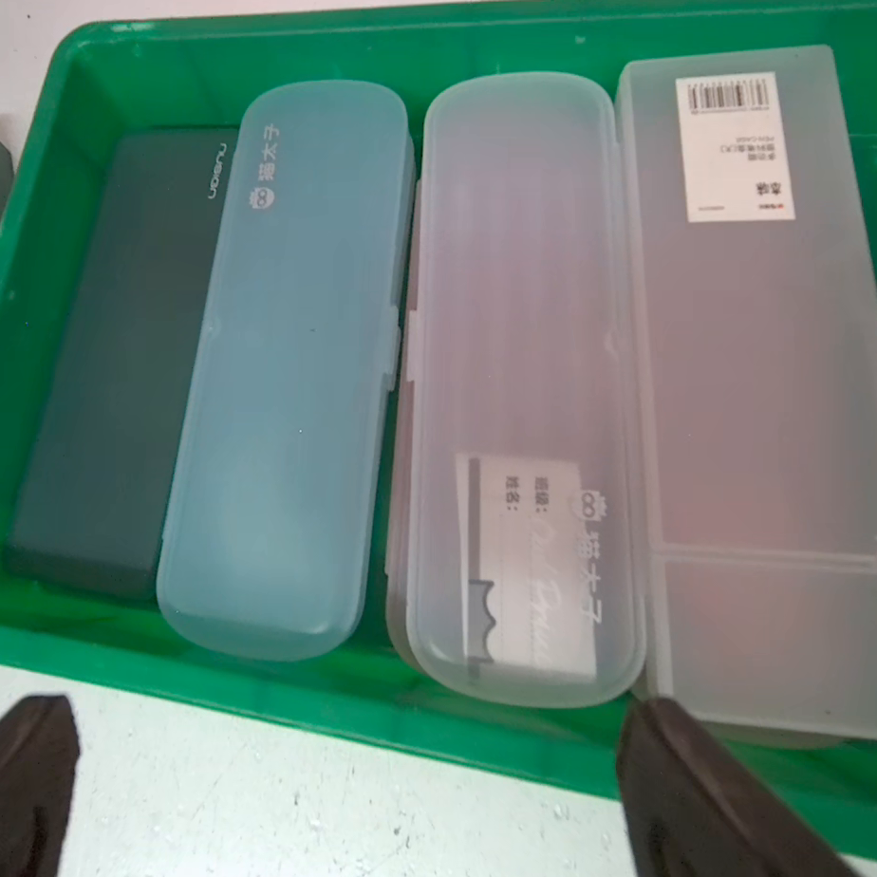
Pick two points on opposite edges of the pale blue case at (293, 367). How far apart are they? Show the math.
Physical size ≈ 7.9 cm
Edges: (196, 355), (392, 381)
Size in the image = √((392 - 196)² + (381 - 355)²) = 198 px
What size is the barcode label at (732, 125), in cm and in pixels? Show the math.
Physical size ≈ 5.6 cm
Edges: (728, 74), (741, 220)
Size in the image = √((741 - 728)² + (220 - 74)²) = 147 px
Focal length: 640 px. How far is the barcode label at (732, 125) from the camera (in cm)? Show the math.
Distance = focal length × physical size / size in the image = 640 × 5.6 / 147 = 24.4 cm
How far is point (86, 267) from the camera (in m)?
0.292
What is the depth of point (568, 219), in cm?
24.4
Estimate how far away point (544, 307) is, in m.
0.235
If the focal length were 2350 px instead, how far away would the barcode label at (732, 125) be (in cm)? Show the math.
Distance = focal length × physical size / size in the image = 2350 × 5.6 / 147 = 89.5 cm
